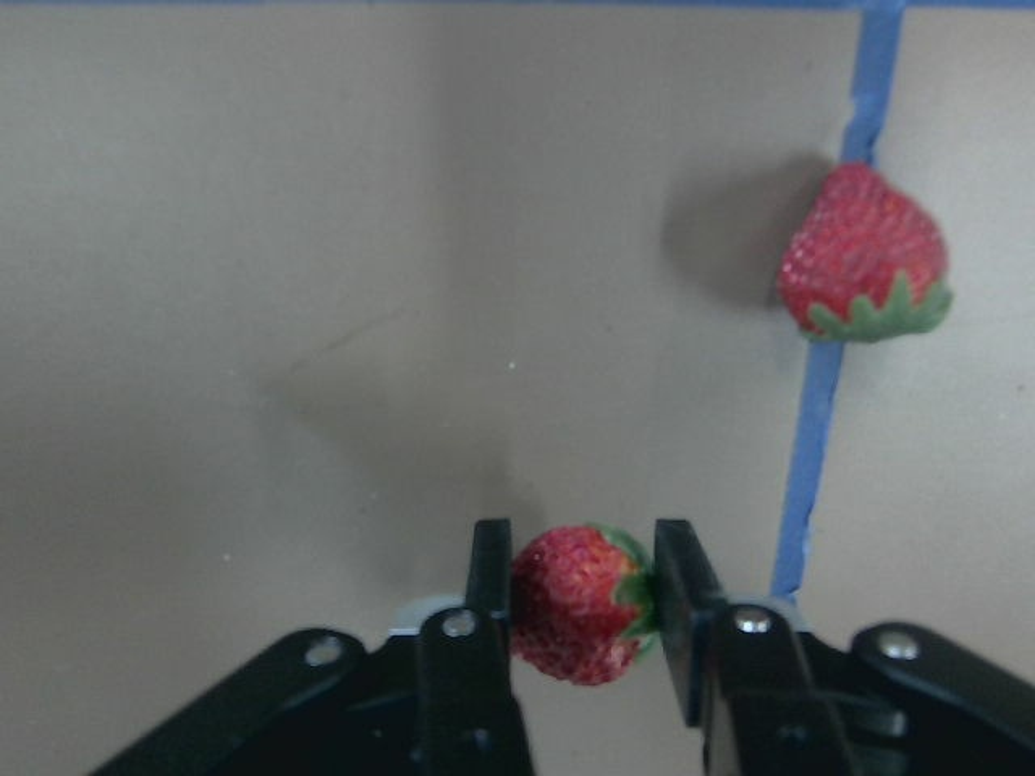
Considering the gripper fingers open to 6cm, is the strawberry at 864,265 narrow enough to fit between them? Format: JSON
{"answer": true}
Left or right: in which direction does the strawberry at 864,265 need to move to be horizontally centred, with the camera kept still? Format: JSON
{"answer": "left"}
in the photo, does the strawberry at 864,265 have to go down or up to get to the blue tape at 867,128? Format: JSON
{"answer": "up"}
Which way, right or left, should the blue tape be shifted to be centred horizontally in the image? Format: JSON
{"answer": "left"}
